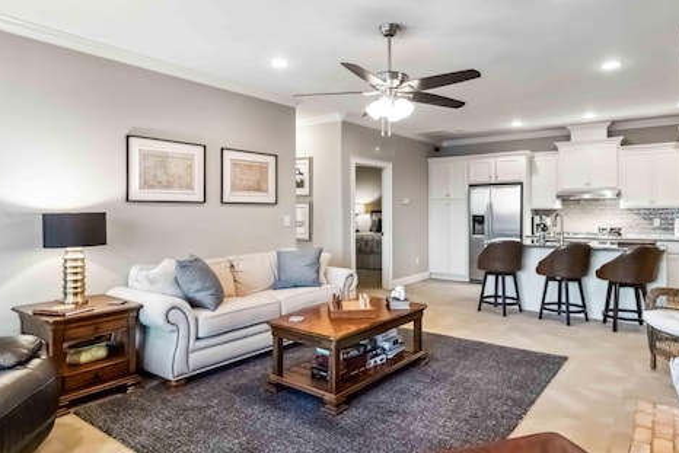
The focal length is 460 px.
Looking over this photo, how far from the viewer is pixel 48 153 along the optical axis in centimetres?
346

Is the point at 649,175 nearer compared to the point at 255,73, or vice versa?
the point at 255,73

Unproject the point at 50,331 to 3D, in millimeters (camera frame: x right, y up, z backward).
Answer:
(-1766, -648, -2848)

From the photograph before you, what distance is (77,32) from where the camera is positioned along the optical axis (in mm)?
3499

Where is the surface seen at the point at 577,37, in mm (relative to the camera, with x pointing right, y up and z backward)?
(1824, 1440, -3485)

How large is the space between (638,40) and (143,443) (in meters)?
4.40

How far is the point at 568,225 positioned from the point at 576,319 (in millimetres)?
2684

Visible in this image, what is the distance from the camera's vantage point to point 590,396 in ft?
9.48

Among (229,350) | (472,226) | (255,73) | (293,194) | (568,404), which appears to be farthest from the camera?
(472,226)

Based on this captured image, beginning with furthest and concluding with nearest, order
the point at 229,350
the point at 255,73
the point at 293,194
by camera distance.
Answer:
the point at 293,194 → the point at 255,73 → the point at 229,350

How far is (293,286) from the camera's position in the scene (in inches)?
177

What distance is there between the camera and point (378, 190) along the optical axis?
31.7ft

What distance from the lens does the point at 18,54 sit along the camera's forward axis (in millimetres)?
3342

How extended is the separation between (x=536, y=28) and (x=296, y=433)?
3.20 m

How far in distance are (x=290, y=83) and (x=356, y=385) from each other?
3.14 metres

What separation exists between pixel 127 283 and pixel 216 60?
6.69 ft

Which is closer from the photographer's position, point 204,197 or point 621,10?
point 621,10

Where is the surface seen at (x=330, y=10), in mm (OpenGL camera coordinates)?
(-55, 1418, -3103)

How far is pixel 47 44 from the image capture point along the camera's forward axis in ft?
11.4

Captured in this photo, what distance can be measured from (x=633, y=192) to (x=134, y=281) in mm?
6489

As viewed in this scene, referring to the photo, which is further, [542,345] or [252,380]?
[542,345]

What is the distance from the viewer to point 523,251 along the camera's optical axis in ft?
17.7

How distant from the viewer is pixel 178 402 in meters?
2.93
